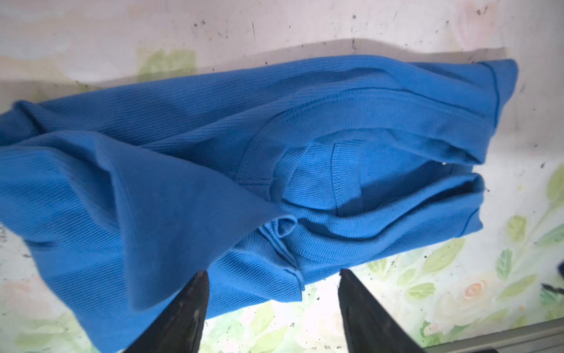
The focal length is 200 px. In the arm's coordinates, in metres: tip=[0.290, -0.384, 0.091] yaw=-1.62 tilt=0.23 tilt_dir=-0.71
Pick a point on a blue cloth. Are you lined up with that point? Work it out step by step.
Blue cloth: at (273, 175)
Going straight down, the gripper lands at: (264, 231)
Error right in the image ≈ 0.007 m
Error up in the image ≈ 0.032 m
Image right, in the arm's axes = (cos(yaw), sin(yaw)) = (cos(-1.62), sin(-1.62)) = (-0.049, -0.999)
Image up, in the arm's axes = (-sin(yaw), cos(yaw)) = (0.999, -0.049)
Move = error right × image right + error up × image up = 0.007 × (-0.049, -0.999) + 0.032 × (0.999, -0.049) = (0.032, -0.009) m
Goal = tip + move = (0.290, -0.384) + (0.032, -0.009) = (0.322, -0.393) m
Length of the move = √(0.032² + (-0.009)²) = 0.033 m
Lined up (within 0.02 m)? 0.033 ≥ 0.02, so no
